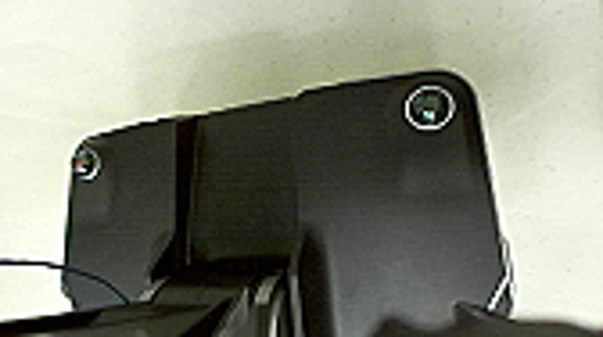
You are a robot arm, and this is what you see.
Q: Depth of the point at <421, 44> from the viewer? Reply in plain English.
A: It's 0.665m away.
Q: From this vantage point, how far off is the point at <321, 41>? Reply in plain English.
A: Around 0.731m.
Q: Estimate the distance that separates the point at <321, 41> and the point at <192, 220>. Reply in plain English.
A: Close to 0.484m.
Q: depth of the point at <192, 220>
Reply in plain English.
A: Estimated at 0.501m.
